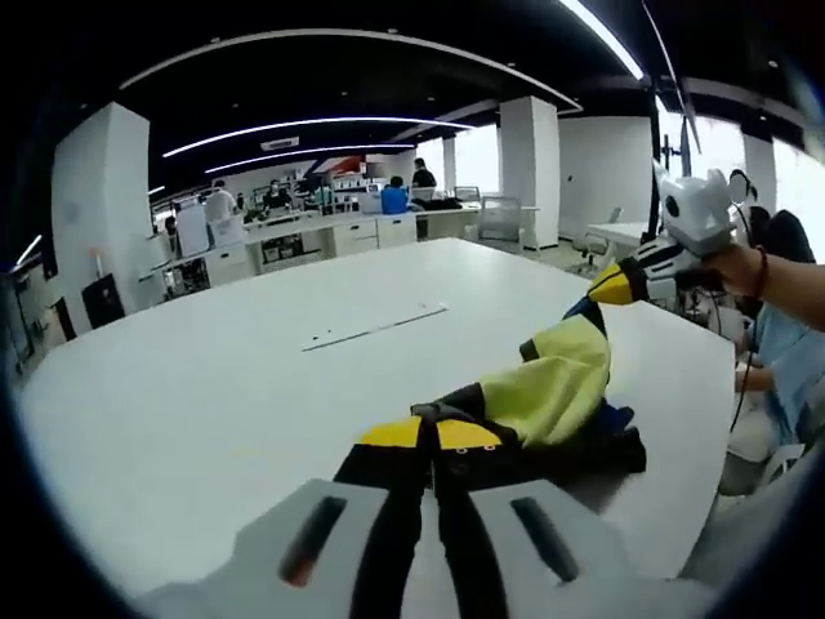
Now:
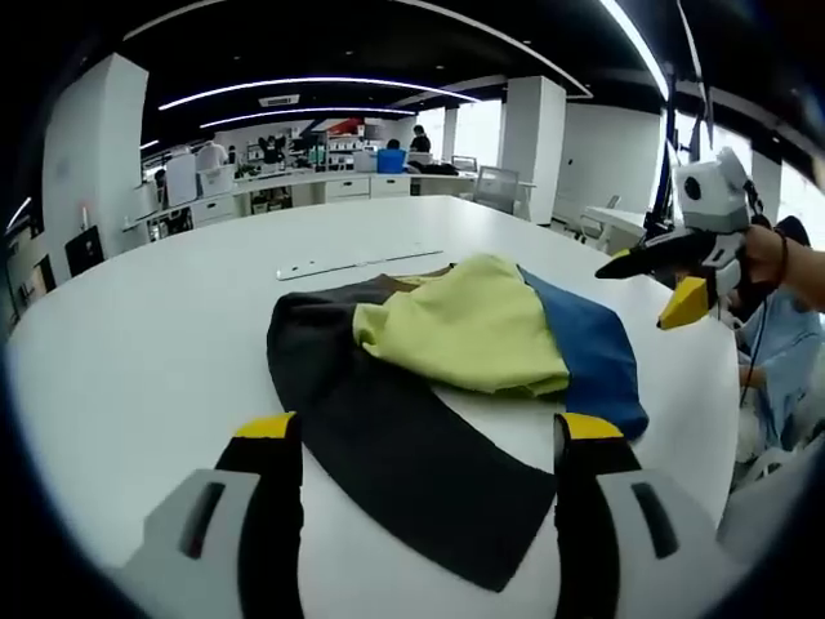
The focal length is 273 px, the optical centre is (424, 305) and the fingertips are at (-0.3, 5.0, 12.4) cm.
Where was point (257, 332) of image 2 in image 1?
[283, 403]
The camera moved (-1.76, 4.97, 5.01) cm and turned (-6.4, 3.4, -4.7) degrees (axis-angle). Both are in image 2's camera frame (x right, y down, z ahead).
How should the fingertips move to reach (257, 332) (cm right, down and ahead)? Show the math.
In image 1: (283, 403)
Lens distortion: too large to triangulate
Estimated depth ≈ 26.2 cm
Right of the camera ≈ -18.6 cm
Down from the camera ≈ 2.9 cm
Offset = (right, down, depth) − fingertips = (-18.6, 2.9, 26.2) − (-0.3, 5.0, 12.4) = (-18.3, -2.1, 13.8) cm
Between the fingers? no
